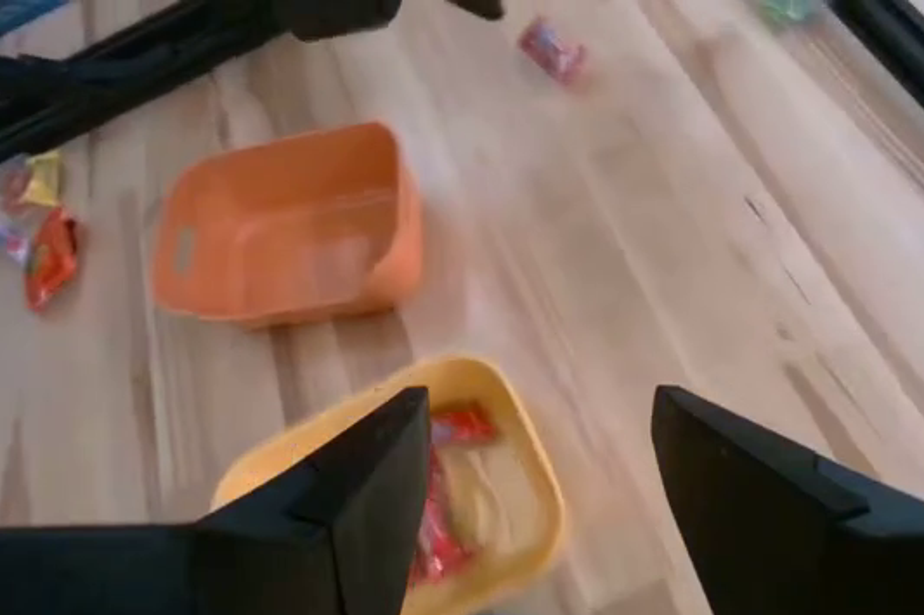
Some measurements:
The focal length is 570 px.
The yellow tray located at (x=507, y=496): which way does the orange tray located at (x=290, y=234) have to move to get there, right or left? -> right
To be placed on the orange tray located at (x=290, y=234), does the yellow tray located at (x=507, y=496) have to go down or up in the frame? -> up
